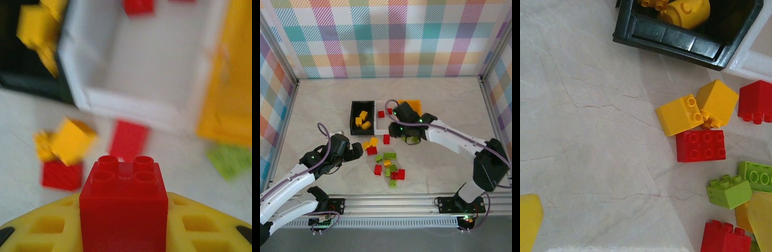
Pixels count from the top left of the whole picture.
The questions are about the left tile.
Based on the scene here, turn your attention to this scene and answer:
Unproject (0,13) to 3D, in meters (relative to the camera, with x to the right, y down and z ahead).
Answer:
(-0.143, -0.128, 0.228)

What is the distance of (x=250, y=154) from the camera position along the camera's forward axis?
7.16 inches

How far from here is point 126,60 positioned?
238mm

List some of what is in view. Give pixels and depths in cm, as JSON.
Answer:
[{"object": "small red studded plastic brick", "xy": [123, 204], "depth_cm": 6.6}]

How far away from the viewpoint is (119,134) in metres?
0.205

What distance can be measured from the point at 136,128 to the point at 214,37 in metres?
0.100

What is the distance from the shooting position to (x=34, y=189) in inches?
10.53

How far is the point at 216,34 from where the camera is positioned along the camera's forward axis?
14.0 cm

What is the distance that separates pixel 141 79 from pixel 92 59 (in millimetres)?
59

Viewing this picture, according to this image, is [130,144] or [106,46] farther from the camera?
[106,46]

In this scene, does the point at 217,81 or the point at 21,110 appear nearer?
the point at 217,81

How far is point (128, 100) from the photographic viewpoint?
191 mm

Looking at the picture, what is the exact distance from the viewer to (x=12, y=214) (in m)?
0.275

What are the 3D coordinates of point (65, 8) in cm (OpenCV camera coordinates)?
(-5.2, -10.2, 17.6)

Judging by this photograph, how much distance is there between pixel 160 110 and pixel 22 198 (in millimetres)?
221

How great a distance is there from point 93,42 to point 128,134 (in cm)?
9.7

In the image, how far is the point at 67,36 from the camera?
0.567 feet
